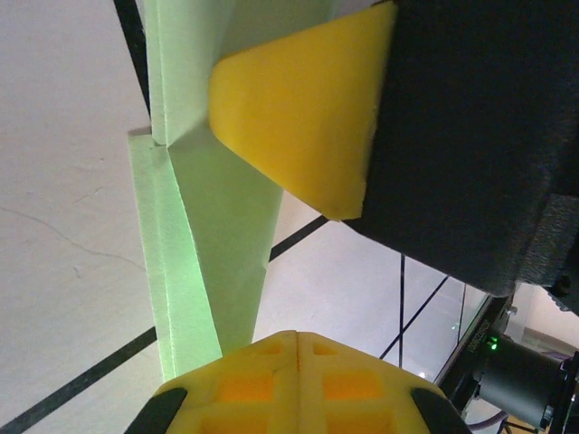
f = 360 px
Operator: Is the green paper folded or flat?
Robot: Folded
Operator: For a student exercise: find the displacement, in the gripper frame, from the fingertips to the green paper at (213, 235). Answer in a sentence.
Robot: The gripper-frame move from the fingertips to the green paper at (213, 235) is 19 mm left, 31 mm up and 5 mm forward.
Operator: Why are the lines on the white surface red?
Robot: The lines on the white surface are black, not red.
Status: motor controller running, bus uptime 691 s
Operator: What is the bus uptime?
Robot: 691 s
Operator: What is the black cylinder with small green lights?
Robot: It looks like a motor or actuator on the robotic equipment.
